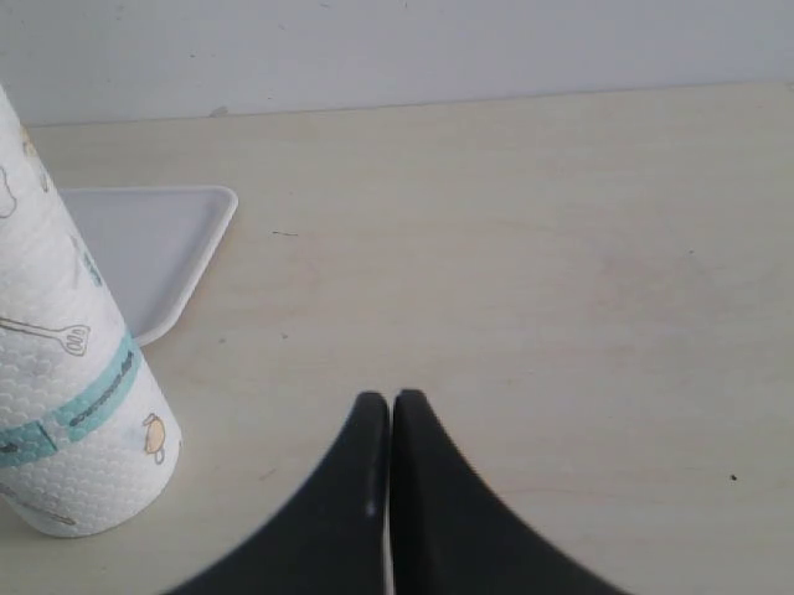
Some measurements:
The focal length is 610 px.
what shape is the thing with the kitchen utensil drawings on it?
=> it's a cylinder, standing upright and partly cut off by the edge of the photo.
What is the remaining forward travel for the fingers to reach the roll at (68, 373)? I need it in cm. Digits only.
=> 11.1
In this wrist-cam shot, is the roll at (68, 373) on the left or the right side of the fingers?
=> left
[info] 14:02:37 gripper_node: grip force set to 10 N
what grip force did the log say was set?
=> 10 N
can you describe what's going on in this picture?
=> a gripper with dark fingers is pointing at a mostly empty, light-coloured surface. on the left there's a white patterned roll with a teal band, partly covering a pale tray behind it. a plain light wall runs along the back.
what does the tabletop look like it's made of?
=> it looks like pale wood, or something with a wood-like finish.
